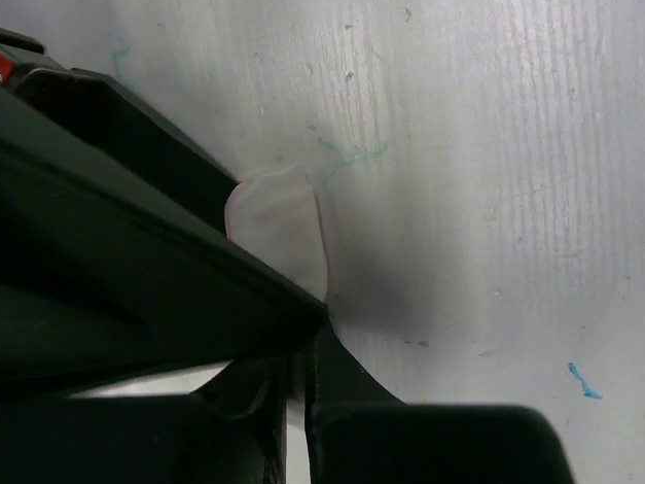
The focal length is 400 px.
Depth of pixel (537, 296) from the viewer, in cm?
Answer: ~12.8 cm.
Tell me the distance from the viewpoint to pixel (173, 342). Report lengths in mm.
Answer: ~84 mm.
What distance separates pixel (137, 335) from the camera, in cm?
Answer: ~8.3 cm.
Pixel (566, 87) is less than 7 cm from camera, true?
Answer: No.
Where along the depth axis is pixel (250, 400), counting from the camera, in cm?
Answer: ~6.9 cm.
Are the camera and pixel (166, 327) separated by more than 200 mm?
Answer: No.
